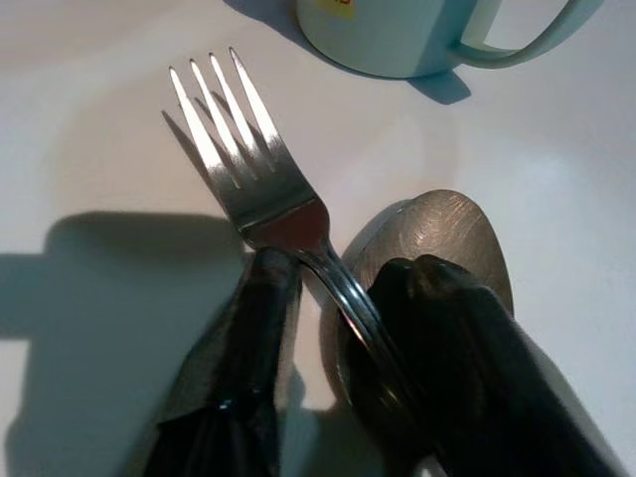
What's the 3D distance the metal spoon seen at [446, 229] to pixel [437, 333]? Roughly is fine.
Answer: 6 centimeters
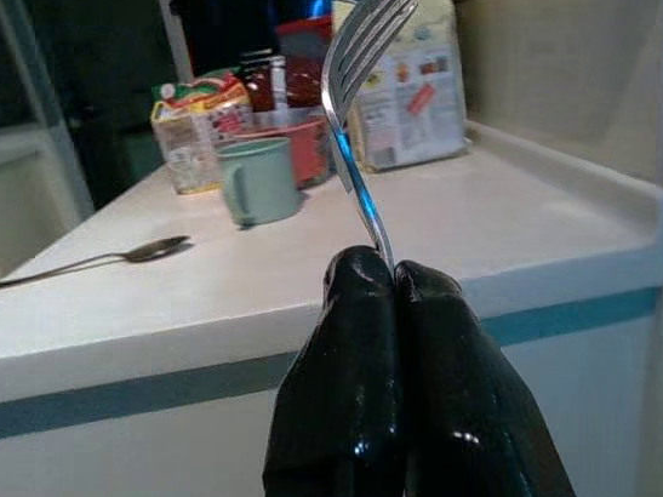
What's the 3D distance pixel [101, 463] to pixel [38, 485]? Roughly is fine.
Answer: 5 centimeters
